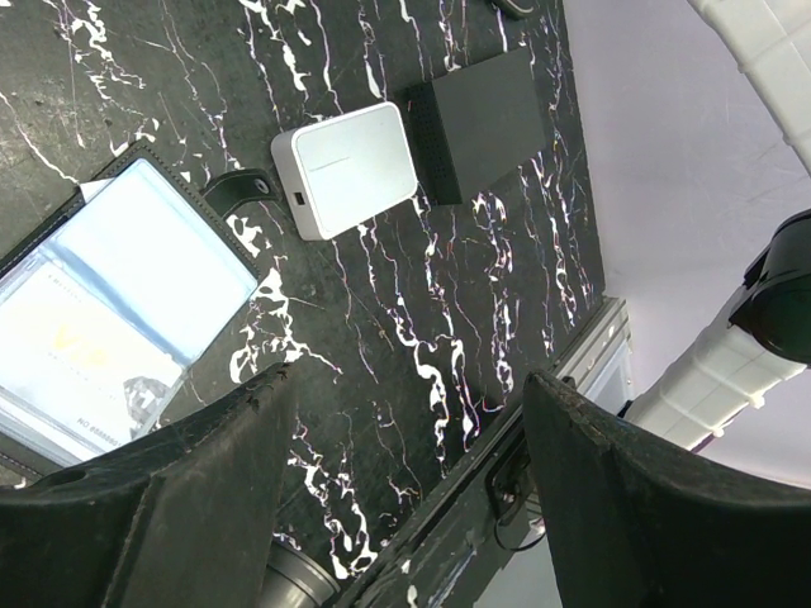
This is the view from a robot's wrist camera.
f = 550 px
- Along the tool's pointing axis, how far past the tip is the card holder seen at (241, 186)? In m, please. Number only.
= 0.185
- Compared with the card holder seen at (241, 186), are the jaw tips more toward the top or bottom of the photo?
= bottom
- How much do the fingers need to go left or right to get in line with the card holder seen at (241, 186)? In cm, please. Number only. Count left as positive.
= +10.3
